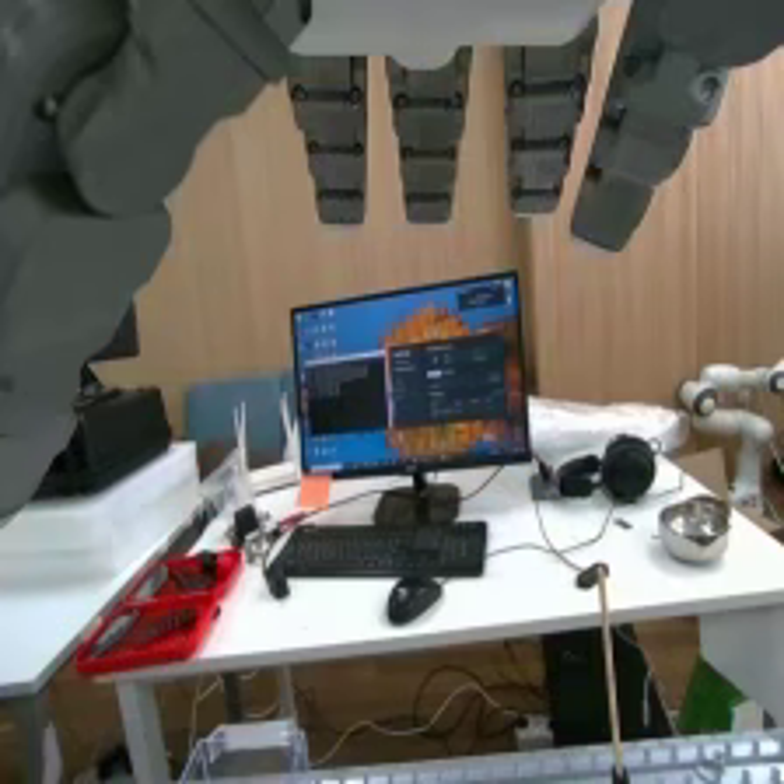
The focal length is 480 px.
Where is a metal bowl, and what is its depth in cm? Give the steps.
Pixel: (694, 530)
Edge pixels: (659, 530), (726, 530)
Size in the image = 726 − 659 = 67 px
Actual size ≈ 10.9 cm
Distance = focal length × actual size ÷ size in the image = 480 × 10.9 ÷ 67 = 78.1 cm
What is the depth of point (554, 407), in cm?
117.9
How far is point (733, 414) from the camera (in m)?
2.43
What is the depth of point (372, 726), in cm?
170.4
